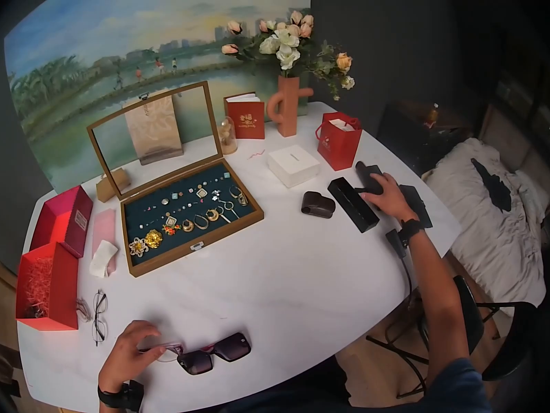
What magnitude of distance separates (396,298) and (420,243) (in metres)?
0.14

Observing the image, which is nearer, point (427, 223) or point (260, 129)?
point (427, 223)

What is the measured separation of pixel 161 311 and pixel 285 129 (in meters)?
0.67

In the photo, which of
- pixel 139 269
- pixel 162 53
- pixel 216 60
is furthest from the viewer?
pixel 216 60

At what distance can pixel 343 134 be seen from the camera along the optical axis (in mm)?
551

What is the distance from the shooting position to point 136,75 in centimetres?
46.0

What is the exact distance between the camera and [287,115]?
2.229 ft

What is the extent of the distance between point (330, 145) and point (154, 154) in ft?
1.91

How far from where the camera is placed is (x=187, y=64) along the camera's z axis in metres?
0.52

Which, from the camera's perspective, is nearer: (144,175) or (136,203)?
(136,203)

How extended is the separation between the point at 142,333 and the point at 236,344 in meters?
0.17

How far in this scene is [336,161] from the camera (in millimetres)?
620

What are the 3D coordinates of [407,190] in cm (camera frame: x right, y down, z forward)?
(41.6, -4.9, 57.0)

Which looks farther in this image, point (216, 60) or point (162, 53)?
point (216, 60)

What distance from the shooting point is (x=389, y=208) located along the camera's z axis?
1.451ft

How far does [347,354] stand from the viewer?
0.84m

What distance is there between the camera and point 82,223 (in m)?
0.43

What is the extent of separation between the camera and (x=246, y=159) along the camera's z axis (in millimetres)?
652

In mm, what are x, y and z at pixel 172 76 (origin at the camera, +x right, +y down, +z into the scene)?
(-324, -422, 532)

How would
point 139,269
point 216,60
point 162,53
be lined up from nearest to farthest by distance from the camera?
point 139,269
point 162,53
point 216,60

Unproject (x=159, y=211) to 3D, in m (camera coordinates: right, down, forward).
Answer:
(-0.299, 0.015, 0.490)

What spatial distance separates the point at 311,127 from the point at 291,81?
230 mm

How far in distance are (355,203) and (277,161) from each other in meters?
0.24
